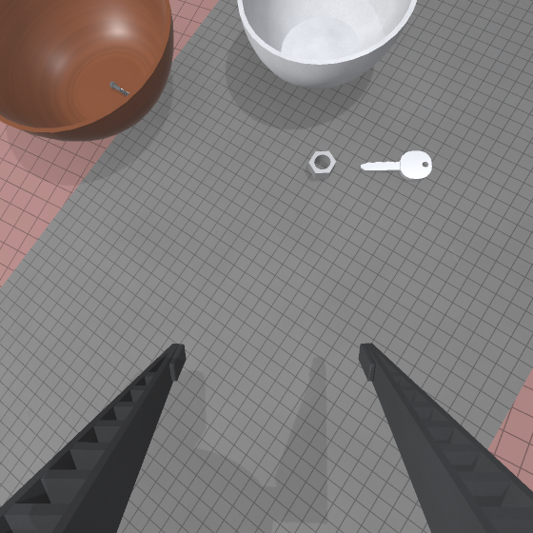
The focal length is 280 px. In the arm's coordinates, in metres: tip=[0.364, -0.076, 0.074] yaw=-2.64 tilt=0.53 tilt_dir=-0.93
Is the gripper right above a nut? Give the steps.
Nut: at (323, 158)
Where the gripper would land: (278, 341)
Offset right in the image ≈ 0.034 m
Offset up in the image ≈ 0.125 m
Image right, in the arm's axes = (cos(yaw), sin(yaw)) = (cos(-2.64), sin(-2.64)) = (-0.877, -0.481)
Image up, in the arm's axes = (-sin(yaw), cos(yaw)) = (0.481, -0.877)
Move = offset right × image right + offset up × image up = 0.034 × (-0.877, -0.481) + 0.125 × (0.481, -0.877) = (0.030, -0.126) m
New position = tip + move = (0.364, -0.076) + (0.030, -0.126) = (0.394, -0.202) m
Length of the move = √(0.030² + (-0.126)²) = 0.130 m
Lined up (within 0.02 m)? 0.130 ≥ 0.02, so no
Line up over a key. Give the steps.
Key: at (404, 166)
Where the gripper would land: (278, 341)
Offset right in the image ≈ 0.089 m
Offset up in the image ≈ 0.116 m
Image right, in the arm's axes = (cos(yaw), sin(yaw)) = (cos(-2.64), sin(-2.64)) = (-0.877, -0.481)
Image up, in the arm's axes = (-sin(yaw), cos(yaw)) = (0.481, -0.877)
Move = offset right × image right + offset up × image up = 0.089 × (-0.877, -0.481) + 0.116 × (0.481, -0.877) = (-0.022, -0.145) m
New position = tip + move = (0.364, -0.076) + (-0.022, -0.145) = (0.342, -0.221) m
Length of the move = √((-0.022)² + (-0.145)²) = 0.147 m
Lined up before moving (within 0.02 m)? 0.147 ≥ 0.02, so no
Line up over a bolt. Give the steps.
Bolt: at (117, 88)
Where the gripper would land: (278, 341)
Offset right in the image ≈ -0.122 m
Offset up in the image ≈ 0.193 m
Image right, in the arm's axes = (cos(yaw), sin(yaw)) = (cos(-2.64), sin(-2.64)) = (-0.877, -0.481)
Image up, in the arm's axes = (-sin(yaw), cos(yaw)) = (0.481, -0.877)
Move = offset right × image right + offset up × image up = -0.122 × (-0.877, -0.481) + 0.193 × (0.481, -0.877) = (0.200, -0.111) m
New position = tip + move = (0.364, -0.076) + (0.200, -0.111) = (0.564, -0.187) m
Length of the move = √(0.200² + (-0.111)²) = 0.229 m
Lined up before moving (within 0.02 m)? 0.229 ≥ 0.02, so no
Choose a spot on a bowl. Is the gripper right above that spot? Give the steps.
Bowl: at (323, 36)
Where the gripper would land: (278, 341)
Offset right in the image ≈ 0.038 m
Offset up in the image ≈ 0.225 m
Image right, in the arm's axes = (cos(yaw), sin(yaw)) = (cos(-2.64), sin(-2.64)) = (-0.877, -0.481)
Image up, in the arm's axes = (-sin(yaw), cos(yaw)) = (0.481, -0.877)
Move = offset right × image right + offset up × image up = 0.038 × (-0.877, -0.481) + 0.225 × (0.481, -0.877) = (0.075, -0.216) m
New position = tip + move = (0.364, -0.076) + (0.075, -0.216) = (0.439, -0.292) m
Length of the move = √(0.075² + (-0.216)²) = 0.229 m
Lined up (within 0.02 m)? 0.229 ≥ 0.02, so no
